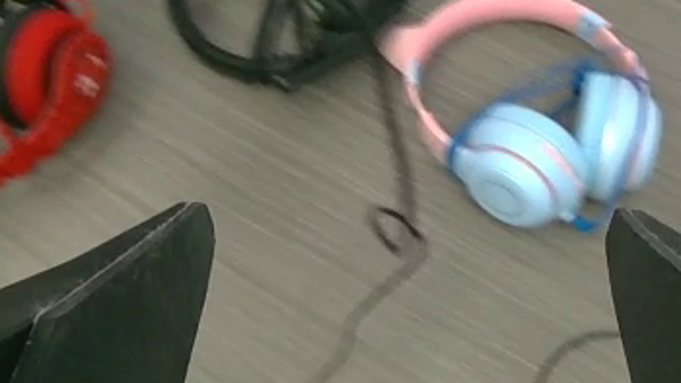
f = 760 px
Would a rightward sideways sweep of the gripper, in the camera's view, be the direction that could clip the headphones at [41, 55]?

no

To tow the headphones at [41, 55] further from the centre of the photo, which side of it should the rope be tied to, right or left?

left

A scan reads the image's pixels row by row starting from the bottom. Which does it reach first, the headphones at [41, 55] or the padded earcup at [518, 162]?

the padded earcup

Someone directly behind the camera, looking where it looks, wants to face the padded earcup at [518, 162]. Should they turn right or left?

right

